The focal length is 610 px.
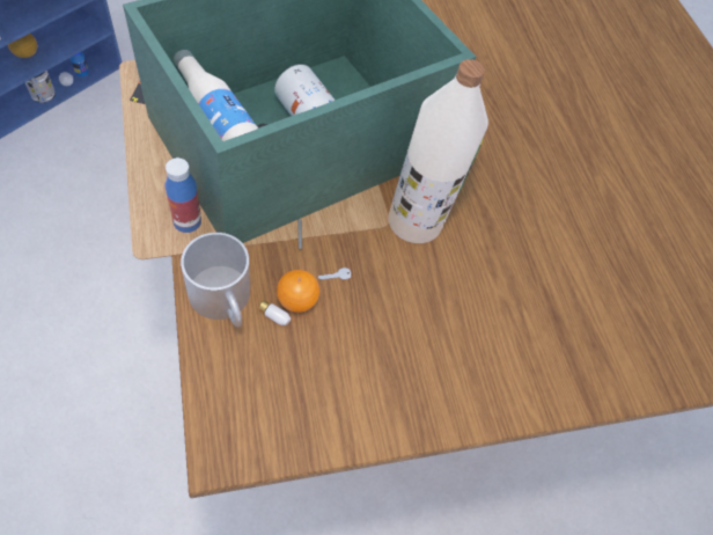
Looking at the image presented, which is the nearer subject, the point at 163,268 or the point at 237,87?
the point at 237,87

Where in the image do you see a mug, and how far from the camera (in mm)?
[217, 270], 891 mm

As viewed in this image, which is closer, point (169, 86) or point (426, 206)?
point (169, 86)

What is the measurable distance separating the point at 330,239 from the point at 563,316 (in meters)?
0.37

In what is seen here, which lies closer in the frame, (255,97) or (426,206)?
(426,206)

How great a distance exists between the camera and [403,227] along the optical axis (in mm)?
941

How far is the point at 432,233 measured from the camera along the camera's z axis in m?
0.95

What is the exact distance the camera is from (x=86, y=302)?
5.274 ft

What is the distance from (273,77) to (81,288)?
2.936ft

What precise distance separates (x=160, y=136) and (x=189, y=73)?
0.15 m

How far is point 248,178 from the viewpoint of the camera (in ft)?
2.62

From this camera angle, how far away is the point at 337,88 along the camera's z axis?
1.11m

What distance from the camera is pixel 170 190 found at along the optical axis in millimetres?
836

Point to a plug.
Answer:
(274, 313)

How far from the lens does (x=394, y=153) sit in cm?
95.9

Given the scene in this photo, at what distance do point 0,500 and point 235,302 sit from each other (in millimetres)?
976

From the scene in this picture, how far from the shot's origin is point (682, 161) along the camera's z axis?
1.13 metres

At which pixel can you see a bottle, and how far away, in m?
(182,196), 0.841 m

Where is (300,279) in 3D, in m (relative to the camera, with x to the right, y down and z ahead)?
(-0.078, 0.017, 0.842)

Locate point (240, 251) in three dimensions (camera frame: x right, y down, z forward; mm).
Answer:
(-161, -22, 838)
